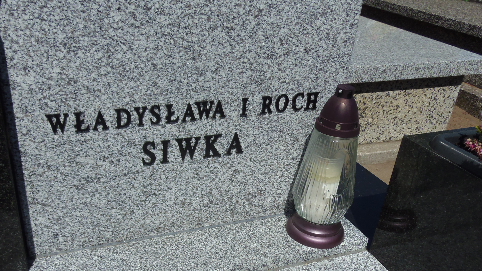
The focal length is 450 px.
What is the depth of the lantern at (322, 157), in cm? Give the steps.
Endpoints: (350, 84), (309, 246)
True size: about 32.2 cm
Size in pixels = sqrt((350 - 309)^2 + (246 - 84)^2) = 167 px
Depth = focal length * true size / size in pixels = 450 * 32.2 / 167 = 86.8 cm
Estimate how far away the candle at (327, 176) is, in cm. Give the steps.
Endpoints: (342, 84), (312, 247)
True size: about 32.1 cm
Size in pixels = sqrt((342 - 312)^2 + (247 - 84)^2) = 166 px
Depth = focal length * true size / size in pixels = 450 * 32.1 / 166 = 87.0 cm
